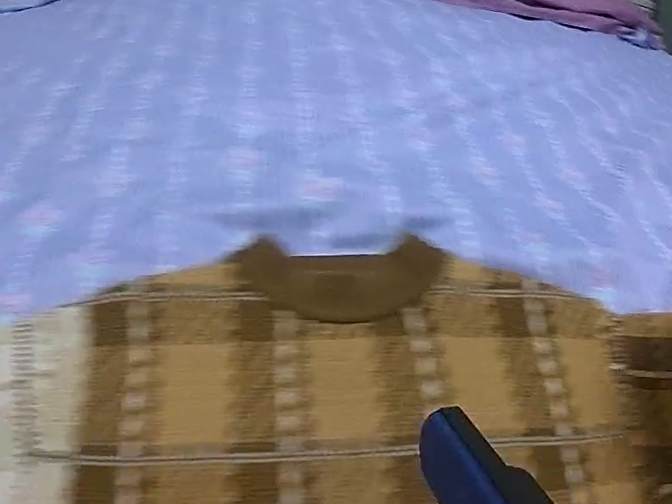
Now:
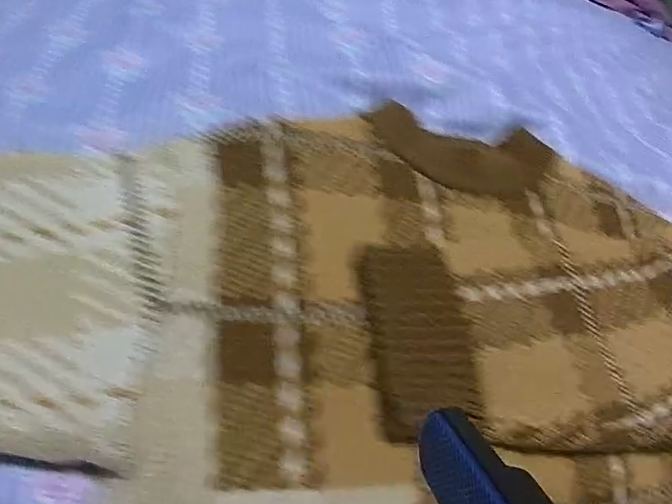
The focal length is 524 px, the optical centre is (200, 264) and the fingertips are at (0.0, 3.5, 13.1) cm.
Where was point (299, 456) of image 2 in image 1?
out of view
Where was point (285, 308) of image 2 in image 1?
[130, 453]
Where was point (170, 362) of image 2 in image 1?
[37, 498]
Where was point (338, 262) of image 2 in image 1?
[184, 409]
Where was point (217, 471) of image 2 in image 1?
out of view
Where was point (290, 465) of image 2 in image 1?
out of view
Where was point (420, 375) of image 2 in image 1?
out of view
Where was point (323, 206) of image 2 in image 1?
[177, 358]
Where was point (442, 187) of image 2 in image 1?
[304, 320]
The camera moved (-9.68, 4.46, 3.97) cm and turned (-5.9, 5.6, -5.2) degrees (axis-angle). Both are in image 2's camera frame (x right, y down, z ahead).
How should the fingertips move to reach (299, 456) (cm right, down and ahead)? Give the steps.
In image 1: out of view, so can't triangulate
Estimated depth ≈ 16.8 cm
Right of the camera ≈ 3.4 cm
Down from the camera ≈ 6.6 cm
Offset = (right, down, depth) − fingertips = (3.4, 6.6, 16.8) − (0.0, 3.5, 13.1) = (3.4, 3.1, 3.7) cm
Between the fingers? no
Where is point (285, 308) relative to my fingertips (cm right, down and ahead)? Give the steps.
In image 1: (130, 453)
Lens distortion: small
Corrected for the turn = (130, 453) rotated by (5.9, -5.6, 5.2) degrees = (66, 388)
Parallax in x = 66 − 285 = -219 px
Pixels from centre = 66 − 200 = -134 px
Depth = (focal length × move right − pixels from centre × move ahead) ÷ parallax = (524 × (-9.68) − (-134) × 3.97) ÷ (-219) = (-5072.32 − (-531.98)) ÷ (-219) = -4540.34 ÷ (-219) = 20.7 cm
Right of the camera = (x − centre x) × depth ÷ focal length = (285 − 200) × 20.7 ÷ 524 = 3.4 cm
Down from the camera = (y − centre y) × depth ÷ focal length = (308 − 264) × 20.7 ÷ 524 = 1.7 cm
Offset = (right, down, depth) − fingertips = (3.4, 1.7, 20.7) − (0.0, 3.5, 13.1) = (3.4, -1.8, 7.6) cm
Between the fingers? no
